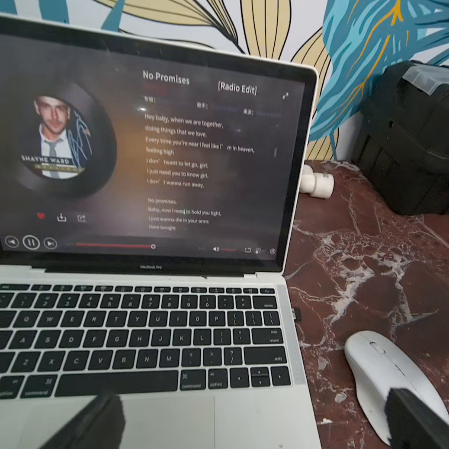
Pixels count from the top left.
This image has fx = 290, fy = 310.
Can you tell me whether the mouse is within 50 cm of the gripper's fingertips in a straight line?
yep
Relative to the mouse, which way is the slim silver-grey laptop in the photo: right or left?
left
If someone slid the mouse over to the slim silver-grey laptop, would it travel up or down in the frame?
up
